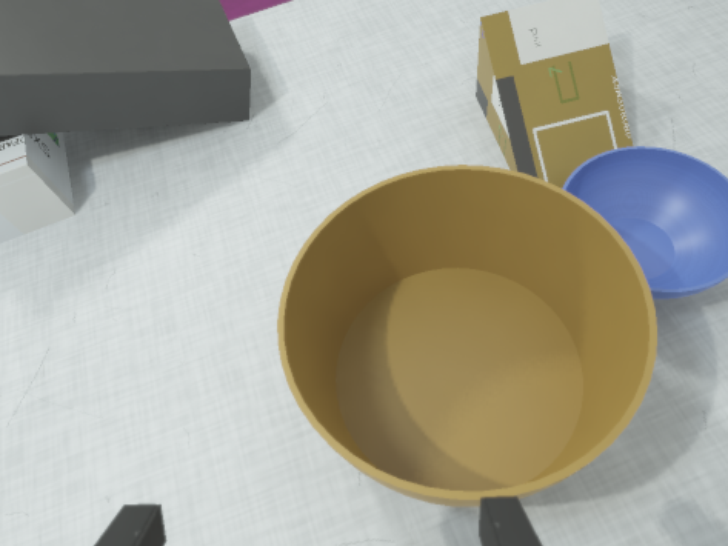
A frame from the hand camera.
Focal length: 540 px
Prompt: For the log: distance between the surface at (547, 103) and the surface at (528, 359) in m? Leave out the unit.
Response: 0.142

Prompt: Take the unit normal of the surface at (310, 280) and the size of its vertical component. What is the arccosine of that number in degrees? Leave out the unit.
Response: 85

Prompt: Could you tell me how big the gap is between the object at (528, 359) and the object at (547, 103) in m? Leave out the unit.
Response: 0.051

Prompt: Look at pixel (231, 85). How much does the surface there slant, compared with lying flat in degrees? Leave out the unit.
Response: 90

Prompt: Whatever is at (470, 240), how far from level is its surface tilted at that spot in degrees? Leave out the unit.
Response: 81

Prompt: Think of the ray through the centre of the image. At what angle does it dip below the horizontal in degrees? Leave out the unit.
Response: 57

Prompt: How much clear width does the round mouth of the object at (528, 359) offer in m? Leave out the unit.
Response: 0.124

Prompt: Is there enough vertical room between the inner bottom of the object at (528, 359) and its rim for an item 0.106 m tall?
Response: No.

